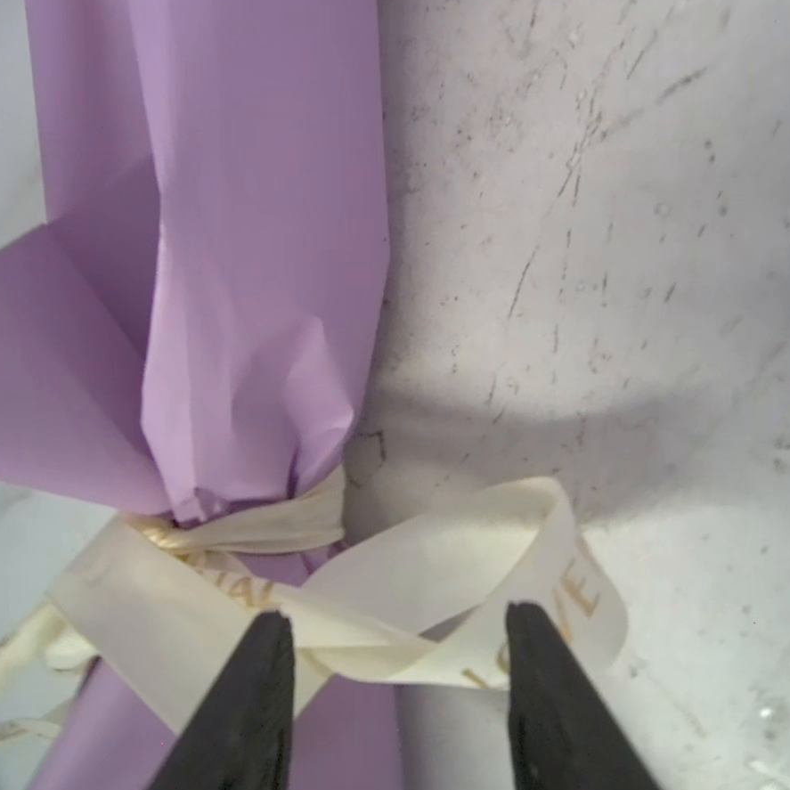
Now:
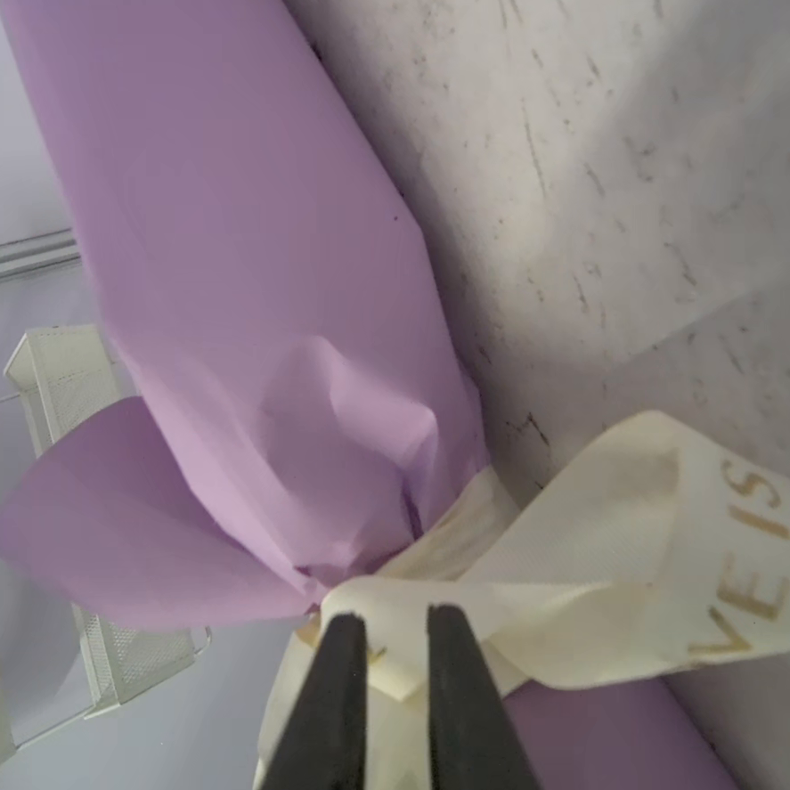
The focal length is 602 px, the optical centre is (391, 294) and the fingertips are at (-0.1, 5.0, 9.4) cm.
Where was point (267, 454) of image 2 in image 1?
[234, 393]
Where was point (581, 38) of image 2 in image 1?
[608, 259]
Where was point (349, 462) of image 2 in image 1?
[275, 424]
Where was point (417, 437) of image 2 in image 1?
[331, 427]
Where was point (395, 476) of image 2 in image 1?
[293, 445]
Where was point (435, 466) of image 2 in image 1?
[330, 452]
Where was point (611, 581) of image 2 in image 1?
[448, 597]
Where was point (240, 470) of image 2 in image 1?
[203, 396]
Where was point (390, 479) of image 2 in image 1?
[290, 446]
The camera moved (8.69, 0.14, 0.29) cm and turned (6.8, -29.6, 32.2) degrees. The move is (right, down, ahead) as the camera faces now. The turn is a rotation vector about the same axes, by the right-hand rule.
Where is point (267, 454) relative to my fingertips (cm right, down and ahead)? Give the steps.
In image 1: (234, 393)
Lens distortion: small
Without the rotation = (234, 393) rotated by (-6.8, 29.6, -32.2) degrees = (640, 453)
Parallax in x = 640 - 267 = 373 px
Pixels from centre = 640 - 391 = 249 px
Depth = (focal length * move right - pixels from centre * move ahead) / parallax = (602 * 8.69 - 249 * 0.29) / 373 = (5231.38 - 72.21) / 373 = 5159.17 / 373 = 13.8 cm
Right of the camera: about -2.8 cm
Down from the camera: about 3.4 cm
Offset = (right, down, depth) - fingertips = (-2.8, 3.4, 13.8) - (-0.1, 5.0, 9.4) = (-2.7, -1.6, 4.4) cm
Would closing now pinch that exact spot? no
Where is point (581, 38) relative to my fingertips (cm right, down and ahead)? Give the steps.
In image 1: (608, 259)
Lens distortion: small
Without the rotation = (608, 259) rotated by (-6.8, 29.6, -32.2) degrees = (999, 67)
Parallax in x = 999 - 581 = 418 px
Pixels from centre = 999 - 391 = 608 px
Depth = (focal length * move right - pixels from centre * move ahead) / parallax = (602 * 8.69 - 608 * 0.29) / 418 = (5231.38 - 176.32) / 418 = 5055.06 / 418 = 12.1 cm
Right of the camera: about 3.8 cm
Down from the camera: about -4.8 cm
Offset = (right, down, depth) - fingertips = (3.8, -4.8, 12.1) - (-0.1, 5.0, 9.4) = (3.9, -9.8, 2.7) cm
Would closing now pinch that exact spot? no
